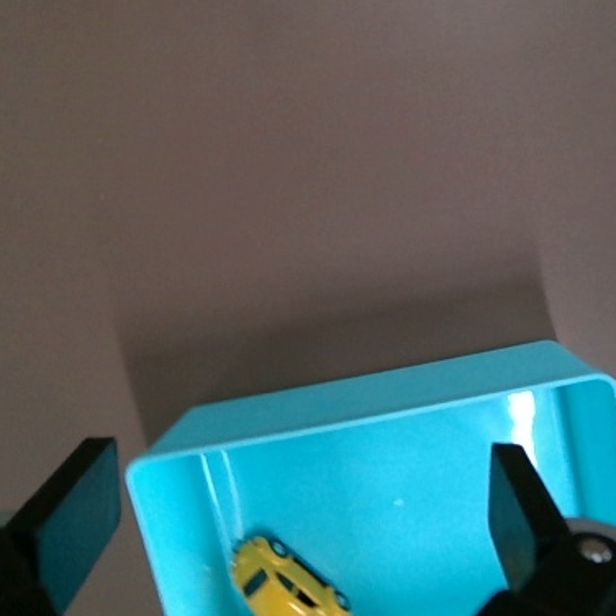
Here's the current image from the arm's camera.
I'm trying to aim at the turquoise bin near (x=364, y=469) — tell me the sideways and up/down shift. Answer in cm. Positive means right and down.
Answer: [2.5, 17.7]
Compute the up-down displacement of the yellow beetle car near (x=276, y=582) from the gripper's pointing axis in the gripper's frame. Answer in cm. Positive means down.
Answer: 25.6
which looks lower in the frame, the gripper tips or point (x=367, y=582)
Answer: point (x=367, y=582)
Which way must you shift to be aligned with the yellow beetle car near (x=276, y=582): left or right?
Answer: left
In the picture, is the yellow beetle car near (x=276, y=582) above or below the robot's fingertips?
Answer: below
